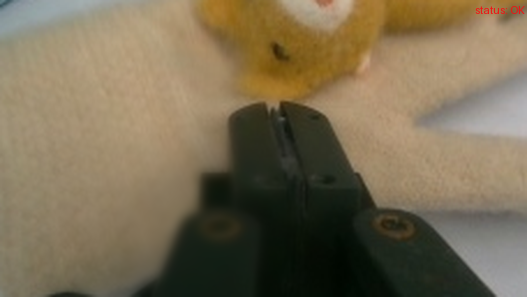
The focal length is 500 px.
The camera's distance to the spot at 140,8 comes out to 14 centimeters.
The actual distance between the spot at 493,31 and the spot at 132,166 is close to 10 centimeters.
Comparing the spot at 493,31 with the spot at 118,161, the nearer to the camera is the spot at 118,161.
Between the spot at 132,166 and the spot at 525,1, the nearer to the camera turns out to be the spot at 132,166.
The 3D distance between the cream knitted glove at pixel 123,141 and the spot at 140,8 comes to 5 centimeters.
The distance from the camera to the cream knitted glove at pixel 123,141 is 11 centimeters.
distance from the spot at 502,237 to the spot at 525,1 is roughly 7 centimeters
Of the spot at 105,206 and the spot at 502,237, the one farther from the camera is the spot at 502,237.
